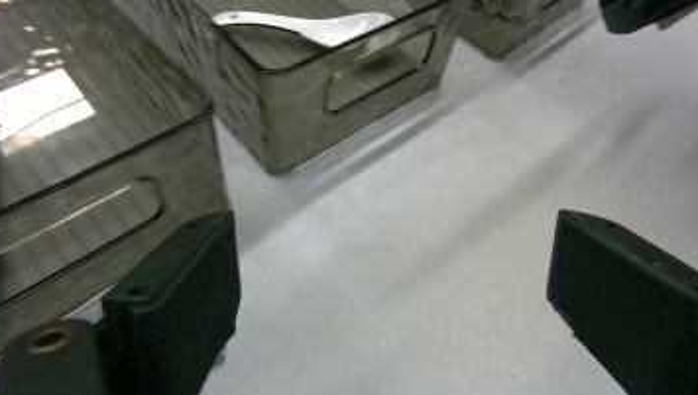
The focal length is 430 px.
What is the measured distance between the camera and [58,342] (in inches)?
2.44

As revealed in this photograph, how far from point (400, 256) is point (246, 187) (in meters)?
0.10

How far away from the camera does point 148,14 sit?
0.27 metres

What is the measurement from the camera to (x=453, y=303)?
0.708ft

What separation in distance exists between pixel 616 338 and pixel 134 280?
0.09 metres

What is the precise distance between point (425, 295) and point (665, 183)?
193 mm

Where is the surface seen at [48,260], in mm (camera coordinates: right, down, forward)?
(-144, 30, 207)

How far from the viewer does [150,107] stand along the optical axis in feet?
0.83

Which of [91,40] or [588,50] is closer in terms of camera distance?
[91,40]

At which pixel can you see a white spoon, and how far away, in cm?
[307,28], 30.9 cm

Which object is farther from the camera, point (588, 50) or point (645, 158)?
point (588, 50)

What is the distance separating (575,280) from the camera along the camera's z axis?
8.7cm

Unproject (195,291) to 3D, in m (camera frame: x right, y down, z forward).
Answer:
(-0.027, 0.017, 0.076)

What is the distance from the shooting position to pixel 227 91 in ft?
0.77

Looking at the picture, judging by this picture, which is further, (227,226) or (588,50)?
(588,50)

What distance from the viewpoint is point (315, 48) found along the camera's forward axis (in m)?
0.32

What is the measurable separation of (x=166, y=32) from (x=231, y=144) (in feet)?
0.26

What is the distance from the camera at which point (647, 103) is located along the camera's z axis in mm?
325
